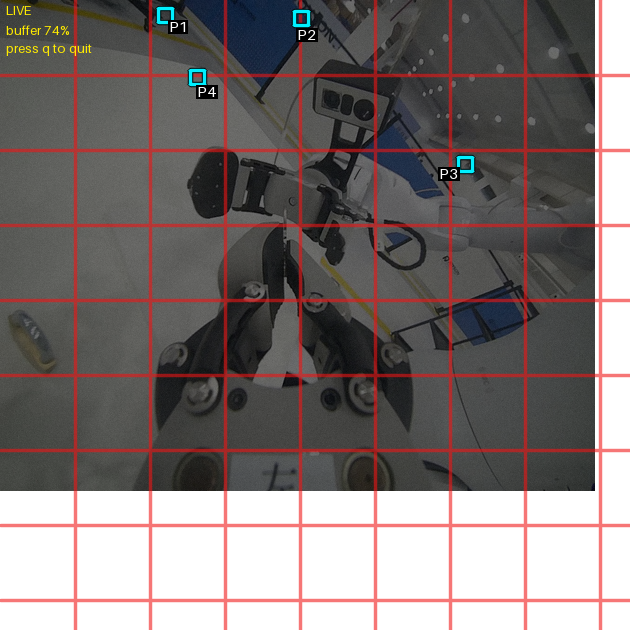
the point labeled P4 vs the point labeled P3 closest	point labeled P4
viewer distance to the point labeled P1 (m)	2.34
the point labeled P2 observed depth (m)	2.43
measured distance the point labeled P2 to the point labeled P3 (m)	5.39
